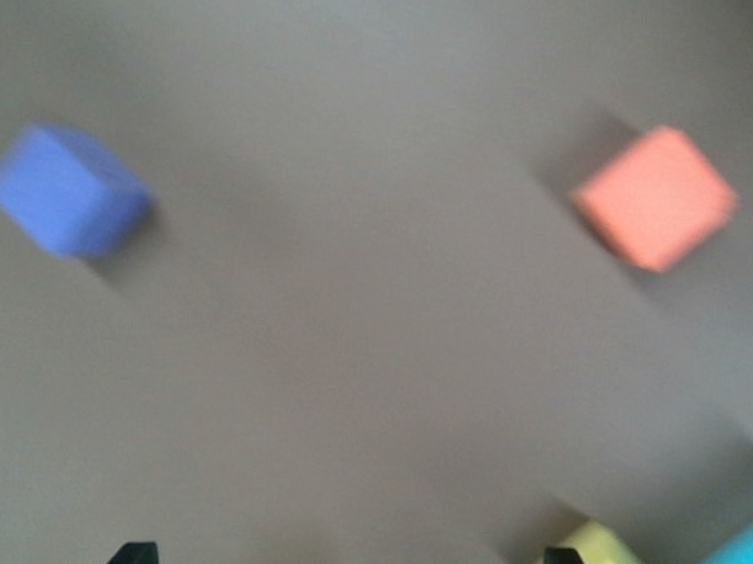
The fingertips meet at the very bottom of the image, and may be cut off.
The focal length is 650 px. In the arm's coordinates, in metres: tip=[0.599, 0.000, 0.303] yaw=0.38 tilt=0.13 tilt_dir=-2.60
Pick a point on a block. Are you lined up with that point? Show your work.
Block: at (61, 186)
Spot straight below the gripper: (436, 349)
Gap right in the image: about -0.236 m
Gap up in the image: about 0.115 m
Image right, in the arm's axes = (cos(yaw), sin(yaw)) = (cos(0.38), sin(0.38)) = (0.929, 0.371)
Image up, in the arm's axes = (-sin(yaw), cos(yaw)) = (-0.371, 0.929)
Move = gap right * image right + gap up * image up = -0.236 * (0.929, 0.371) + 0.115 * (-0.371, 0.929) = (-0.262, 0.019) m
New position = tip + move = (0.599, 0.000) + (-0.262, 0.019) = (0.337, 0.019) m
Length of the move = sqrt((-0.262)^2 + 0.019^2) = 0.263 m
Lined up (within 0.02 m)? 0.263 >= 0.02, so no
